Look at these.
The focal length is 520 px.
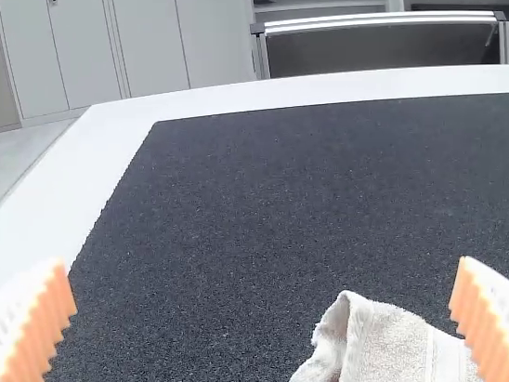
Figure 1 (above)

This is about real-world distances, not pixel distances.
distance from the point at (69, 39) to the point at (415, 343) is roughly 3.63 m
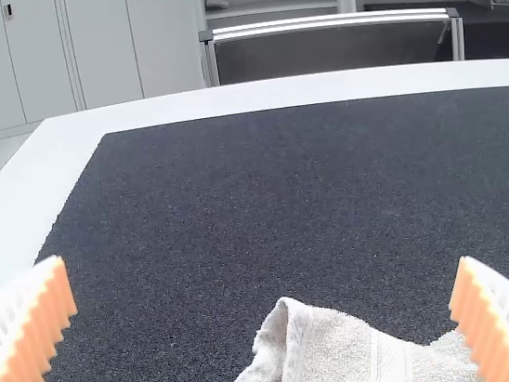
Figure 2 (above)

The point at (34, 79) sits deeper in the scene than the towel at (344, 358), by 3.07 m.
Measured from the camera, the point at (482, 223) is 0.48 m away.
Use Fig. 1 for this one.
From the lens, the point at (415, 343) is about 0.30 m away.
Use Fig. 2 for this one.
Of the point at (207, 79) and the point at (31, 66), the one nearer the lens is the point at (207, 79).
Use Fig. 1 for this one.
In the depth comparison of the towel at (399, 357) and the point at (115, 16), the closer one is the towel at (399, 357).
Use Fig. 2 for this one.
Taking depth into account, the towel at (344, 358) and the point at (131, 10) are 3.34 m apart.
